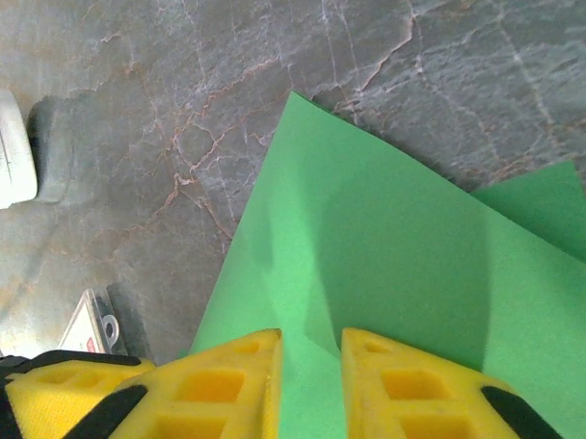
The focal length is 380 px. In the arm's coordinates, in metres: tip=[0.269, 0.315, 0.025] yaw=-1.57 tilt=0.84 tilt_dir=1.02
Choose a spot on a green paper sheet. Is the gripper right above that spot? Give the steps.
Green paper sheet: pixel (545, 200)
Where the gripper would land: (328, 339)
Offset right in the picture ≈ 0.047 m
Offset up in the picture ≈ 0.038 m
Picture right, in the arm's axes = (cos(yaw), sin(yaw)) = (cos(-1.57), sin(-1.57)) = (0.001, -1.000)
Picture up, in the arm's axes = (-sin(yaw), cos(yaw)) = (1.000, 0.001)
Move = offset right · picture right + offset up · picture up = 0.047 · (0.001, -1.000) + 0.038 · (1.000, 0.001) = (0.038, -0.047) m
Goal = tip + move = (0.269, 0.315) + (0.038, -0.047) = (0.307, 0.268) m
Distance to move = √(0.038² + (-0.047)²) = 0.060 m
Lined up (within 0.02 m)? 0.060 ≥ 0.02, so no
